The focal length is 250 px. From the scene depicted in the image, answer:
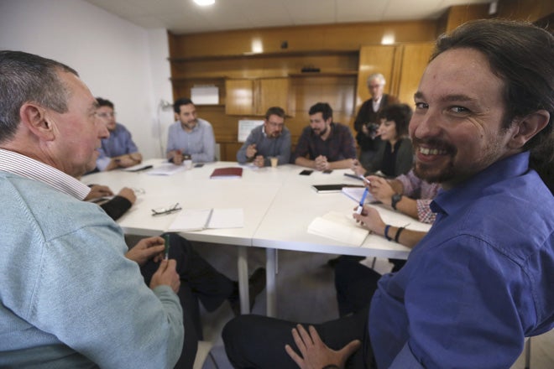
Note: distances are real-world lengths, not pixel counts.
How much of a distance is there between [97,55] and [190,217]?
3897mm

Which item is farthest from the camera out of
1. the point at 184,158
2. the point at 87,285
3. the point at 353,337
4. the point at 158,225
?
the point at 184,158

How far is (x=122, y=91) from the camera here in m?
4.18

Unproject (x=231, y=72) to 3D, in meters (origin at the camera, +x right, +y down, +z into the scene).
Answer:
(-0.90, -2.21, 4.83)

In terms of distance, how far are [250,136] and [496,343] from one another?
2677 millimetres

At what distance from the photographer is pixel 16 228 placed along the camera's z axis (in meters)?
0.46

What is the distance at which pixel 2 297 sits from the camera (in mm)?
453

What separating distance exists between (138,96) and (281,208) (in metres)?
4.46

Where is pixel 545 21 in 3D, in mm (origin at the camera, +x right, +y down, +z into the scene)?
(2628, -1600, 2402)

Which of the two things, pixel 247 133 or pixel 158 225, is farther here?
pixel 247 133

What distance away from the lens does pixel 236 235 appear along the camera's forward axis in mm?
1069

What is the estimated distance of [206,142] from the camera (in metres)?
2.96

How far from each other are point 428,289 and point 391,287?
0.28 meters

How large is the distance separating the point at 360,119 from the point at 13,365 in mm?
3914

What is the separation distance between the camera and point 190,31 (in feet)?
15.3

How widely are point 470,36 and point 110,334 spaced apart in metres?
1.08

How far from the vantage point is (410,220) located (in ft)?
3.93

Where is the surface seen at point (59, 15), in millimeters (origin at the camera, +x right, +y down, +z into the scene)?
(-2728, -2118, 3070)

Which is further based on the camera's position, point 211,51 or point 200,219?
point 211,51

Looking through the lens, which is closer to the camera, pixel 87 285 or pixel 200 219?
pixel 87 285

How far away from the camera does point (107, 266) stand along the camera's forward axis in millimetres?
523

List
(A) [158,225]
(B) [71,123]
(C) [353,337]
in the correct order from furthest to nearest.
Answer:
(A) [158,225]
(C) [353,337]
(B) [71,123]

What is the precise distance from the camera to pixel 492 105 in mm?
570
